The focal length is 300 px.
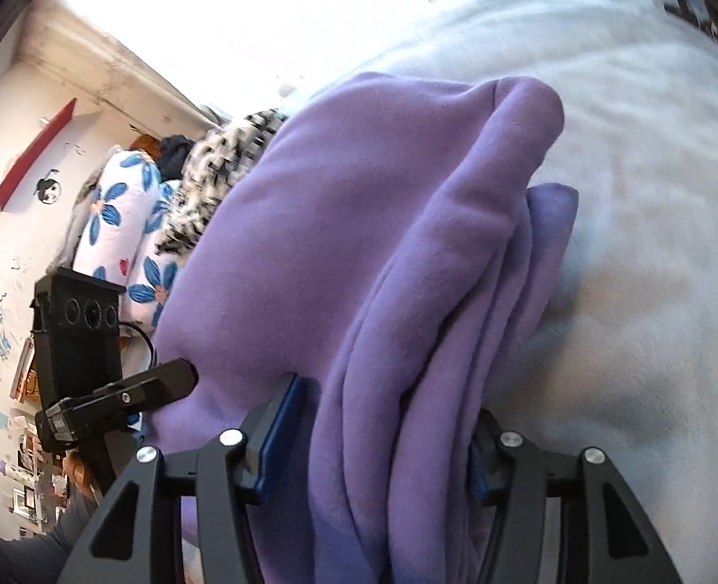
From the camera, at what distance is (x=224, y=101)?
44.13 inches

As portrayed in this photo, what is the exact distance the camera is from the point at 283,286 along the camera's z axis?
4.44 inches

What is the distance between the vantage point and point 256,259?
120mm

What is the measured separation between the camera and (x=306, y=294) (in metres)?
0.110

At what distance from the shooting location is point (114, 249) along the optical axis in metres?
0.682

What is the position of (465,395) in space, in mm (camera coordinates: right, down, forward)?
(30, 29, 78)

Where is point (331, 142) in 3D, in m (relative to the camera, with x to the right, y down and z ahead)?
(-0.013, -0.071, 0.131)

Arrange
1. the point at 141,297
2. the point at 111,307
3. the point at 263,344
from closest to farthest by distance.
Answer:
1. the point at 263,344
2. the point at 111,307
3. the point at 141,297

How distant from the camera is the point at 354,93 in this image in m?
0.133

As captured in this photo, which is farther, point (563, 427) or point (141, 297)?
point (141, 297)

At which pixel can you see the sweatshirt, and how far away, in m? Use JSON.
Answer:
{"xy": [369, 257], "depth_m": 0.106}

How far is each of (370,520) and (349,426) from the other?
0.100 ft

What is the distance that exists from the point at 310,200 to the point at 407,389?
83mm

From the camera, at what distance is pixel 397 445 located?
0.077 meters

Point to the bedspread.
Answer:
[640, 207]

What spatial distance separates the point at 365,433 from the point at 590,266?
0.164 metres

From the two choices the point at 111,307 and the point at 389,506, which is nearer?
the point at 389,506

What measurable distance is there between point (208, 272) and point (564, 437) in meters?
0.196

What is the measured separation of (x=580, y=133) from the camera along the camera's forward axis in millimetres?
178
